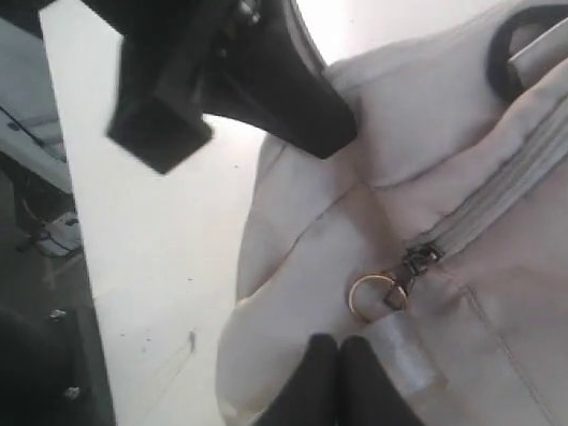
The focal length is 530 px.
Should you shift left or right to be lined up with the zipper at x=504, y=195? Right
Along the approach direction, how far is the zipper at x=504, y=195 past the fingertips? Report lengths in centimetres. Roughly 11.5 centimetres
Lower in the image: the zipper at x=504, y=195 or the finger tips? The finger tips
